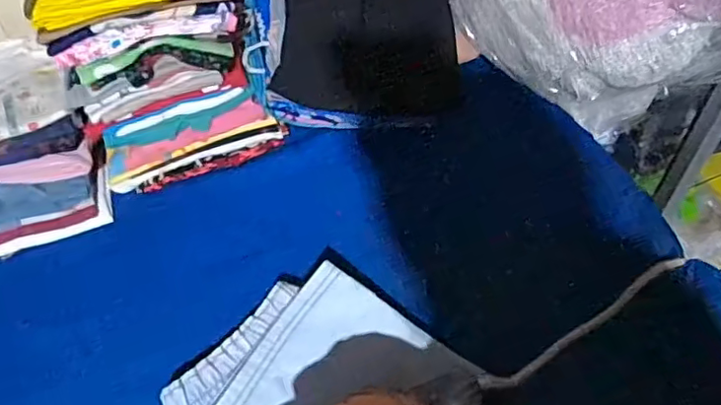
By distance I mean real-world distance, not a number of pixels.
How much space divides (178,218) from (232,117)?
0.443 feet

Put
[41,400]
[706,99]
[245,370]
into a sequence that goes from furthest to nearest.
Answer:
[706,99] > [41,400] > [245,370]

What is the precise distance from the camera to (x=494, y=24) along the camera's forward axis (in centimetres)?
70.7

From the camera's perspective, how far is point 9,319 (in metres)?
0.628

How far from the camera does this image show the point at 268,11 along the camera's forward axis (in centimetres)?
70.4

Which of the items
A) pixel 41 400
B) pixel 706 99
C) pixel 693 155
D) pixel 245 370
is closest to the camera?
pixel 245 370

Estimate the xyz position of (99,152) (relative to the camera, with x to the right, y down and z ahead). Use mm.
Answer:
(-291, -60, 667)

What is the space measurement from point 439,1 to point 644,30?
264 mm

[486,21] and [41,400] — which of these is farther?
[486,21]

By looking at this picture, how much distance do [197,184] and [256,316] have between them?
8.14 inches

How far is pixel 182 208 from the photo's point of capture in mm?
702

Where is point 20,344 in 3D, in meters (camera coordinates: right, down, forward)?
(-0.337, 0.138, 0.618)

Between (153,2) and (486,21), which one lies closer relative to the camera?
(153,2)

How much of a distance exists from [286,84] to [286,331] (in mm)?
311

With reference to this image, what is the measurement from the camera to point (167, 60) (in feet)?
2.011

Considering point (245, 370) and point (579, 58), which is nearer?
point (245, 370)

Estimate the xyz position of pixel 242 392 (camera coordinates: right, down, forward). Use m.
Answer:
(-0.101, 0.163, 0.531)

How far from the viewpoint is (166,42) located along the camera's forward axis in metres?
0.584

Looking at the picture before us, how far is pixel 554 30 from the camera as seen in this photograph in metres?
0.633

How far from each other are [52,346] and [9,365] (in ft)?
0.126

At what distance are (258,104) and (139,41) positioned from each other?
0.153 metres

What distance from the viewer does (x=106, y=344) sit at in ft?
2.082

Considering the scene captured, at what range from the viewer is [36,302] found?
638 mm
